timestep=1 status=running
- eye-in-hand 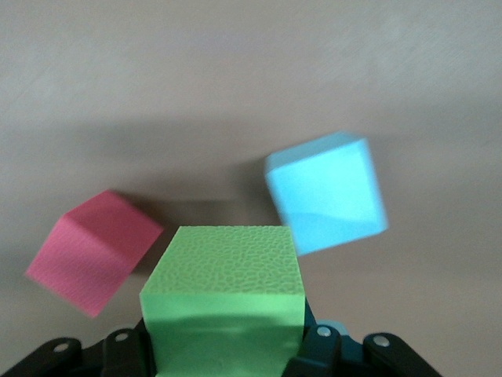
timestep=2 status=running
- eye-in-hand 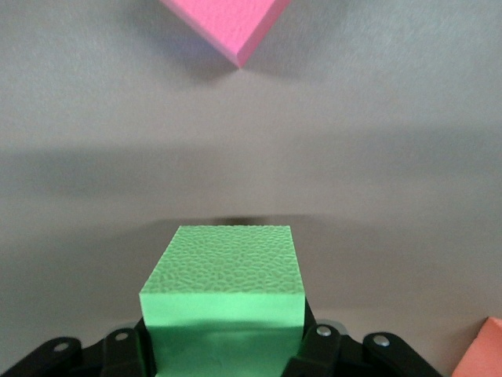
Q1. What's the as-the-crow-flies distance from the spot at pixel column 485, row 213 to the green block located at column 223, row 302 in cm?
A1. 19.4

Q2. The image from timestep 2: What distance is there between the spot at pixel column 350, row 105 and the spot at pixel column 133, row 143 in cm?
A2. 13.2

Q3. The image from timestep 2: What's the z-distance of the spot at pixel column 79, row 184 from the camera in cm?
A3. 19.2

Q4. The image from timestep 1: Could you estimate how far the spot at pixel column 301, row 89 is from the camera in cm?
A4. 22.3

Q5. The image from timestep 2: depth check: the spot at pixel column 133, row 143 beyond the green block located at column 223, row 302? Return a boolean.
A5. True

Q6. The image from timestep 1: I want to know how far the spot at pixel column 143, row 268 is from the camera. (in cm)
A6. 28.0

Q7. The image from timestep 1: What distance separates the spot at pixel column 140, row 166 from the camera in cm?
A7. 24.9

